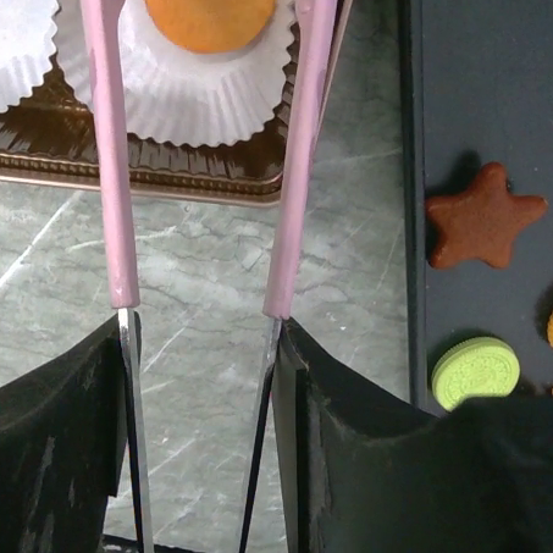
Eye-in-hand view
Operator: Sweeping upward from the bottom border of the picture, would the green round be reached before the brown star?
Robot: Yes
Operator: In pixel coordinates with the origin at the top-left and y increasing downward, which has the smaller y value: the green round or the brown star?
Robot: The brown star
